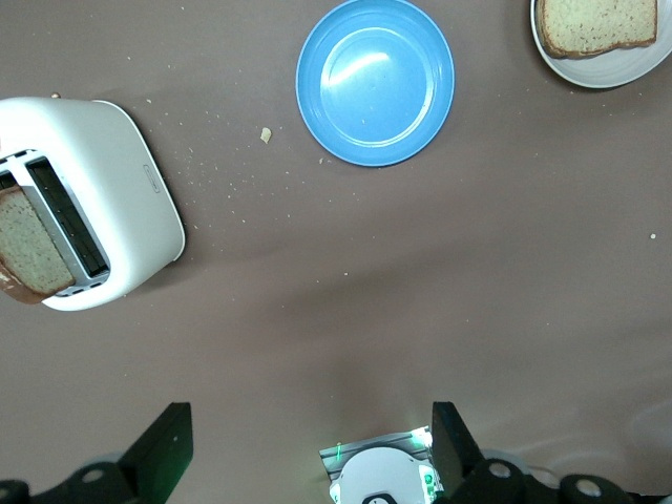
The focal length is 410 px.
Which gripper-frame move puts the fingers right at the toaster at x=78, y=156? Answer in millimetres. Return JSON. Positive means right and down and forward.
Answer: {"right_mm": -252, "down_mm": -140, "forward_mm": 252}
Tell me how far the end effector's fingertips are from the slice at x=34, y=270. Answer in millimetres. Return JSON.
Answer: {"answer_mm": 367}
